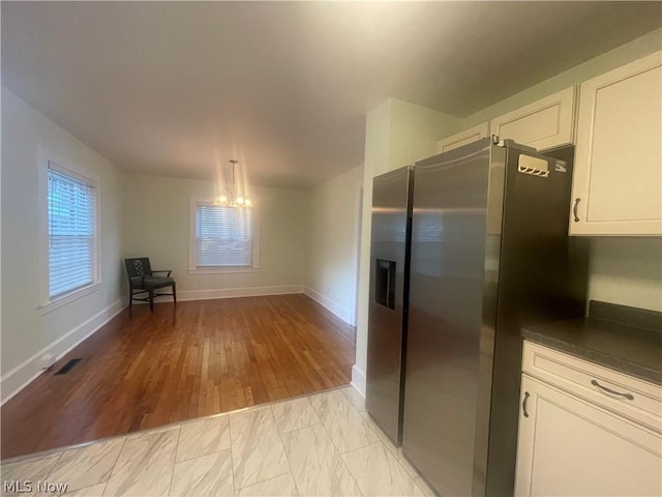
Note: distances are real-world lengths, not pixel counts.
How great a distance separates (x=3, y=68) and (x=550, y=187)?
3.28m

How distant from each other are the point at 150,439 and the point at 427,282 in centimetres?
199

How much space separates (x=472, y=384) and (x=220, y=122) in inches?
107

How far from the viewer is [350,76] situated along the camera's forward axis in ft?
5.65

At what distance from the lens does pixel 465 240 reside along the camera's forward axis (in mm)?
1210

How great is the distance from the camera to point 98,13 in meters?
1.26

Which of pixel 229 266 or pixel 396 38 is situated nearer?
pixel 396 38

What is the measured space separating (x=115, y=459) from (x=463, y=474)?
191 cm

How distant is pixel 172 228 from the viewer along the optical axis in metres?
5.01

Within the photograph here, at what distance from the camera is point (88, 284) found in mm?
3379

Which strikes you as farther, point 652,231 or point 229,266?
point 229,266

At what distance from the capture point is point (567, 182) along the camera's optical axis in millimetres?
1307

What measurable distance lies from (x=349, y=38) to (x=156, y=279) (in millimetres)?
4666

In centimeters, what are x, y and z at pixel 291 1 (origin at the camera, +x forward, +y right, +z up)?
(117, -18, 109)

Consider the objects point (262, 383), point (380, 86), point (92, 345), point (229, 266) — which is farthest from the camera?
point (229, 266)

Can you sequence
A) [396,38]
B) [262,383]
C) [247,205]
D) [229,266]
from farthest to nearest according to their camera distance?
[229,266]
[247,205]
[262,383]
[396,38]

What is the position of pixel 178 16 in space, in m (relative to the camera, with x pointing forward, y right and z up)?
(1.27, -0.73, 1.11)

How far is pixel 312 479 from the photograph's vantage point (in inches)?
57.2

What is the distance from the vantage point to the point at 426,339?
4.71ft

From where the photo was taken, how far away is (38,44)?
1.47 metres

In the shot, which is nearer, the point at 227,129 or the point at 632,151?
the point at 632,151

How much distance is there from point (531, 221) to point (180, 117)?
8.95 feet

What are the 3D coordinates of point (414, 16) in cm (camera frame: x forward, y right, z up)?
(124, 39, 108)
